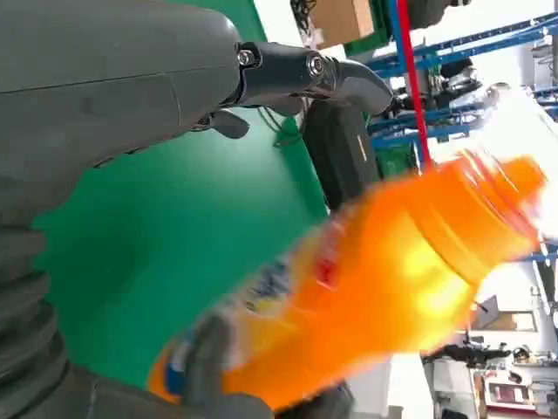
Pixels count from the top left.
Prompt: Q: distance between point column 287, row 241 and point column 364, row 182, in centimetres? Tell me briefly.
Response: Looks like 32.1cm.

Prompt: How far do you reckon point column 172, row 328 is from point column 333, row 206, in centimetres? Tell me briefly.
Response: Close to 60.8cm.

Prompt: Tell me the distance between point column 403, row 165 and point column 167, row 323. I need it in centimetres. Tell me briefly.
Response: Approximately 299.7cm.

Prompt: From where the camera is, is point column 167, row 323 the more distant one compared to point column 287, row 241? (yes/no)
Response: no

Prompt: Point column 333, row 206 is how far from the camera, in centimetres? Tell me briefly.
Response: Maybe 94.4cm.

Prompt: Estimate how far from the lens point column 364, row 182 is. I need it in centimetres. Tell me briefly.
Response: Depth: 93.7cm.

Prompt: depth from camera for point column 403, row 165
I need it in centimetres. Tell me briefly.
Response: Roughly 311.6cm from the viewpoint.

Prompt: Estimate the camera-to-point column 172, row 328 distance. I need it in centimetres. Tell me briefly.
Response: It's 40.9cm away.

